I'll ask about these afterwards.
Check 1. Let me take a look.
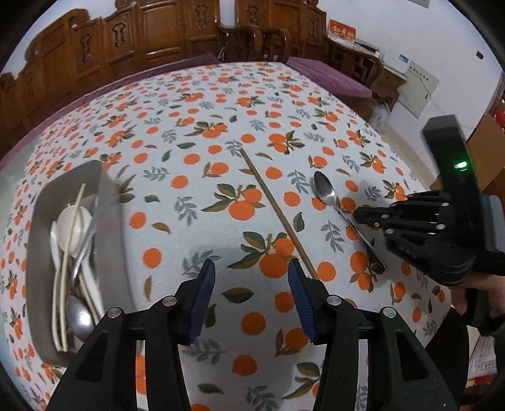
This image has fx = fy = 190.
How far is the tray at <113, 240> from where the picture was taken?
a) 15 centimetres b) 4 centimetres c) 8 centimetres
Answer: a
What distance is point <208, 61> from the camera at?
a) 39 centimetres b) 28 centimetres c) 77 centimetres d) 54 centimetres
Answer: c
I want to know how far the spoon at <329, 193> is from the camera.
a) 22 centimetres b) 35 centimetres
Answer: a
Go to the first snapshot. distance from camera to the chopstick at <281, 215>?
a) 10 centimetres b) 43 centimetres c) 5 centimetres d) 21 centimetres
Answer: d
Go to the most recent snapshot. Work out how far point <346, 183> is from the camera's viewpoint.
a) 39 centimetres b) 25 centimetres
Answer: b
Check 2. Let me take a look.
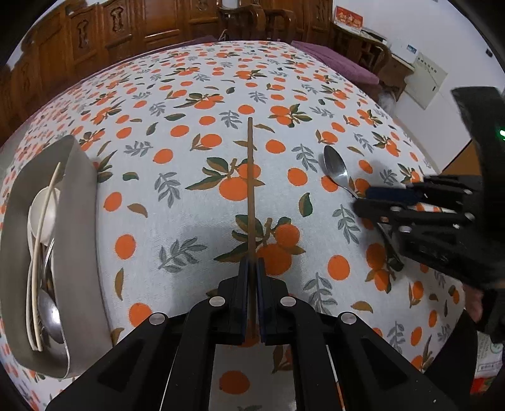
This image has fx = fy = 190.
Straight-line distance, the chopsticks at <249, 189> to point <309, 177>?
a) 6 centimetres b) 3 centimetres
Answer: a
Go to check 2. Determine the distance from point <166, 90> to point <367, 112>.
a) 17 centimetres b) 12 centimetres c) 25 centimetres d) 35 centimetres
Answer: d
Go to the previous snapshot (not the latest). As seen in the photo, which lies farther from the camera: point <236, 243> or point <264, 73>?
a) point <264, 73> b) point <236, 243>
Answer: a
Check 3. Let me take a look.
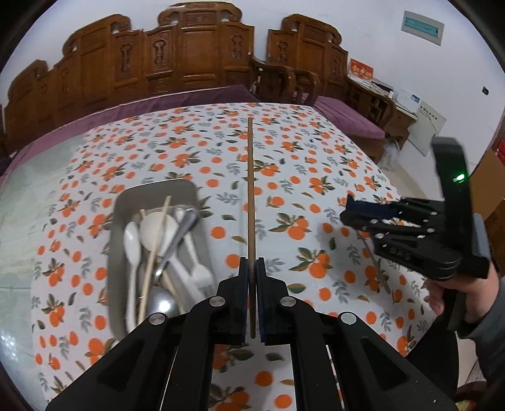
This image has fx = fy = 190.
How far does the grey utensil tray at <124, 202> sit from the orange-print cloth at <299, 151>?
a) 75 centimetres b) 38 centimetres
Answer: b
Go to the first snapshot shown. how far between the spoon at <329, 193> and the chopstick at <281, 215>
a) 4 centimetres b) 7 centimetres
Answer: b
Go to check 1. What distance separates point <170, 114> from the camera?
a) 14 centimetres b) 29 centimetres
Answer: b
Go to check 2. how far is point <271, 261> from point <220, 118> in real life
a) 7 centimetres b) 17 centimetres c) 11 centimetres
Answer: b
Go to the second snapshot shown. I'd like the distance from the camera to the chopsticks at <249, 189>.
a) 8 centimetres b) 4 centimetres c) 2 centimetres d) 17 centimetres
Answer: d
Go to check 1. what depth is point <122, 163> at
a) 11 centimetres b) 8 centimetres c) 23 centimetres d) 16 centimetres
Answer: c
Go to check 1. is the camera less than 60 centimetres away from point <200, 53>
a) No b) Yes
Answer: a
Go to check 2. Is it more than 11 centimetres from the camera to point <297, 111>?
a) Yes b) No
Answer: a
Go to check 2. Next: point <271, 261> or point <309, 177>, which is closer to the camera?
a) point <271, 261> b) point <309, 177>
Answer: a
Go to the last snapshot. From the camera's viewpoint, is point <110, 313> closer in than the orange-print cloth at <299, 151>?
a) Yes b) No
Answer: a
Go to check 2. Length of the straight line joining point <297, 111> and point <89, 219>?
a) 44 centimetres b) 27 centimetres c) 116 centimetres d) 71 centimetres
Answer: b
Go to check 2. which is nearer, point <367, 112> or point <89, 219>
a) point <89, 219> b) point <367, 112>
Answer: a
